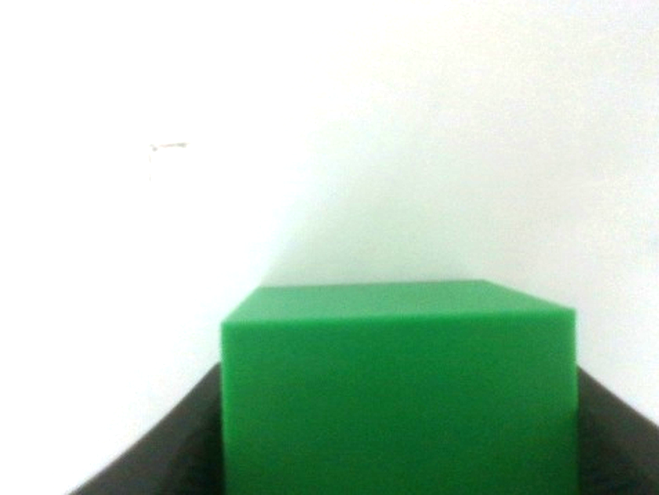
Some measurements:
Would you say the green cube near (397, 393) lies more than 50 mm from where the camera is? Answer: Yes
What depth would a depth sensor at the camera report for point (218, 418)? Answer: 98 mm
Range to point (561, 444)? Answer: 92 mm
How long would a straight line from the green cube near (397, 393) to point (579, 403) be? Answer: 28 mm
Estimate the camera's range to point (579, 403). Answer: 92 mm
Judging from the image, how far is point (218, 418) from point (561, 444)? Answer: 52 mm
